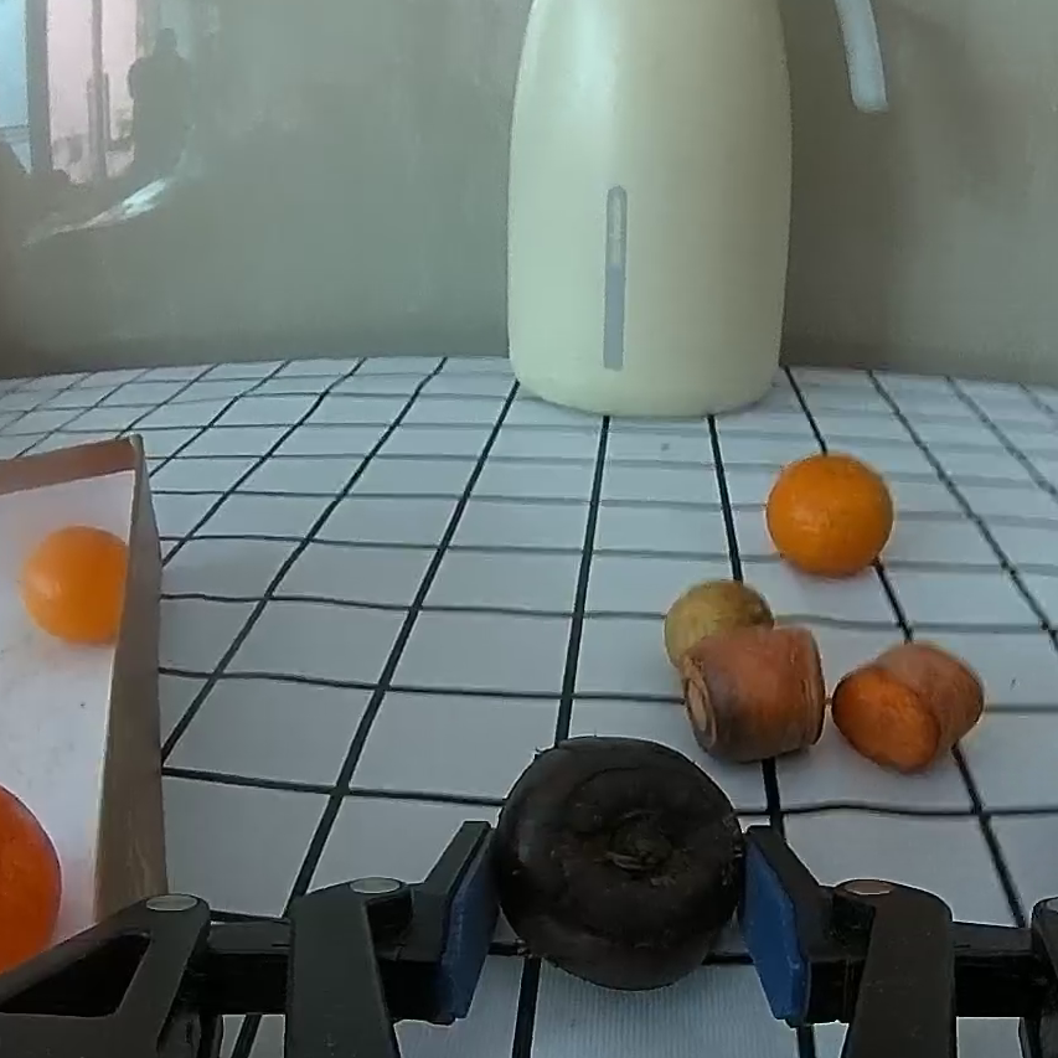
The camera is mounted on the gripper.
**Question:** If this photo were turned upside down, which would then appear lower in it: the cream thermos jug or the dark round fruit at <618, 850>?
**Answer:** the cream thermos jug

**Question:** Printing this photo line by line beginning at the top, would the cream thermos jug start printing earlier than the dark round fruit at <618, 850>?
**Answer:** yes

